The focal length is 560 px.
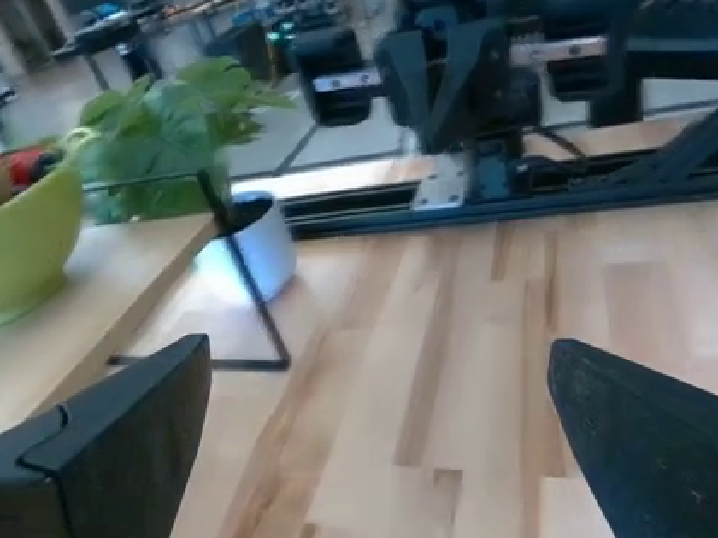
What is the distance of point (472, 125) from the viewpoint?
1.027 feet

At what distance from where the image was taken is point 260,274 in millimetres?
513

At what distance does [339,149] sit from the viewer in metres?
3.266

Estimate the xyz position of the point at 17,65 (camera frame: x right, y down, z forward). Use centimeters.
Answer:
(-281.6, -168.1, 437.7)

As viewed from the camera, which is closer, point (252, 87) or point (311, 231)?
point (252, 87)

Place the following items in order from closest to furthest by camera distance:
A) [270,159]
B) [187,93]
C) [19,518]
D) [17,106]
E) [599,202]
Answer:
[19,518]
[187,93]
[599,202]
[270,159]
[17,106]

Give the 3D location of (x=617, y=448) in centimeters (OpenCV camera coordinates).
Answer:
(4.0, 2.8, 8.7)

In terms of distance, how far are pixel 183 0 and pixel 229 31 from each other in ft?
1.358

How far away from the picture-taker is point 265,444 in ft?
1.270

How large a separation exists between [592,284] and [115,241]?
0.354 metres

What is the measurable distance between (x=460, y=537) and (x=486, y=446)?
0.059 m

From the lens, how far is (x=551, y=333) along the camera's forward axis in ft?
1.318

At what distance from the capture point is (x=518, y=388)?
1.209 feet

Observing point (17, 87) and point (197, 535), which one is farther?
point (17, 87)

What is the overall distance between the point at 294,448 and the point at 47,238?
0.206 metres

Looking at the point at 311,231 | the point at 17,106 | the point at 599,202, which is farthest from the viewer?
the point at 17,106

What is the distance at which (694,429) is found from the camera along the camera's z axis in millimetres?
72

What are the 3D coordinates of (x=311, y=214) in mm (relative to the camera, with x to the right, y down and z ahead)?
(-55, -63, 639)

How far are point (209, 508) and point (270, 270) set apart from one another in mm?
226

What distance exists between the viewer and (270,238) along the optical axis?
1.673ft

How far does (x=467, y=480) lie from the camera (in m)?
0.323

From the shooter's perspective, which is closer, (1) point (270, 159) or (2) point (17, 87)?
(1) point (270, 159)

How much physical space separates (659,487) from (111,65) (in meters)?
4.492
